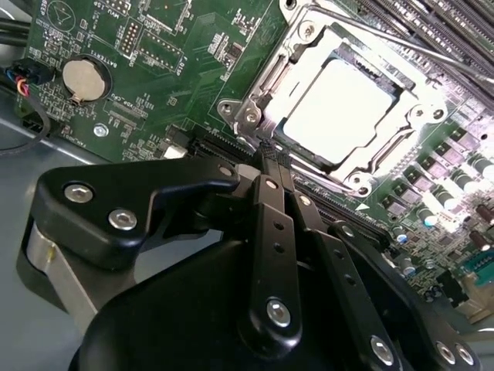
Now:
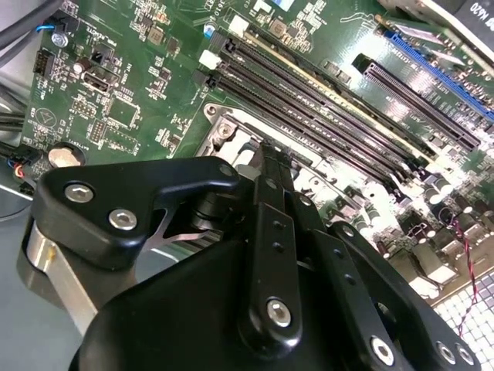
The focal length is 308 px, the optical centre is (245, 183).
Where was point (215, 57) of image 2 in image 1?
out of view
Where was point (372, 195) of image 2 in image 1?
[484, 136]
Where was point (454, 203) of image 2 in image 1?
out of view
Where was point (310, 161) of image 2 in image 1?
[413, 84]
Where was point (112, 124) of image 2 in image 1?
[151, 25]
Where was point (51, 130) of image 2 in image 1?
[67, 36]
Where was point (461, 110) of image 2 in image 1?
out of view
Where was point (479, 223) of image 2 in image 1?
out of view
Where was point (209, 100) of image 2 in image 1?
out of view
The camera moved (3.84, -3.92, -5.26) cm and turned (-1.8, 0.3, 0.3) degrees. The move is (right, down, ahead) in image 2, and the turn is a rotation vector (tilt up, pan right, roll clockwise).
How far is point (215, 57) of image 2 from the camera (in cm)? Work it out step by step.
Same point in image 1: out of view, so can't triangulate
Depth ~ 14.9 cm
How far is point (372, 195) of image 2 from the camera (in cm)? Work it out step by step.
Same point in image 1: (484, 136)
Lens distortion: small
Corrected for the turn = (484, 136) rotated by (1.8, -0.3, -0.3) degrees = (482, 125)
Shift in x = 482 - 372 = 110 px
Pixels from centre = 482 - 245 = 237 px
Depth = (focal length * move right - pixels from centre * move ahead) / shift = (308 * 3.84 - 237 * (-5.26)) / 110 = (1182.72 - (-1246.62)) / 110 = 2429.34 / 110 = 22.1 cm
